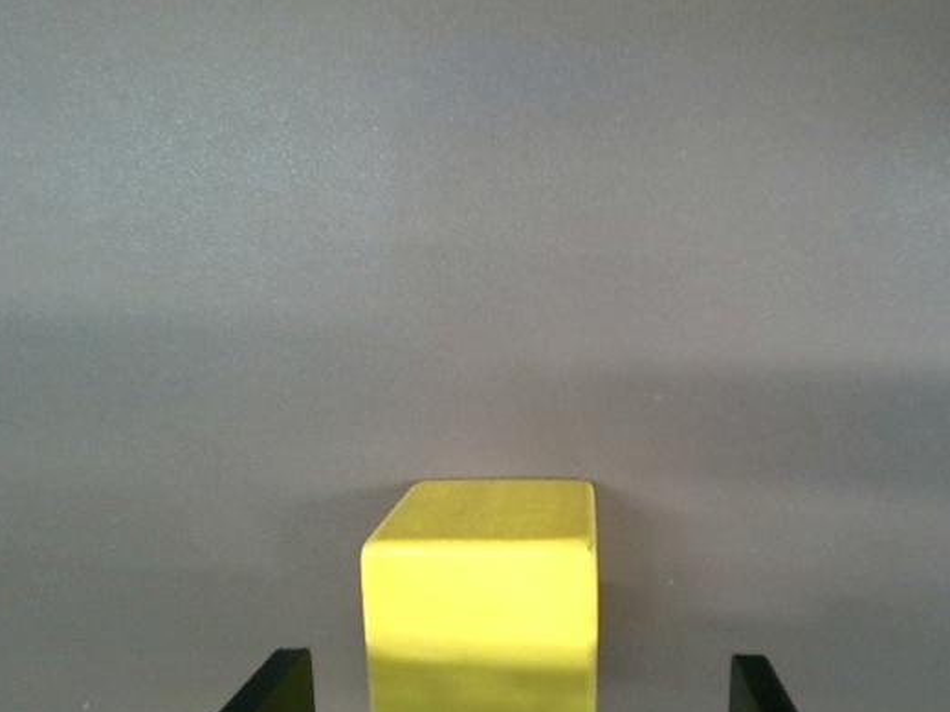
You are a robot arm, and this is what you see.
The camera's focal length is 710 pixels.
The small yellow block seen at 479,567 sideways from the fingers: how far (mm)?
9 mm to the left
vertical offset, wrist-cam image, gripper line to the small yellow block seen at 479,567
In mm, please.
29 mm up
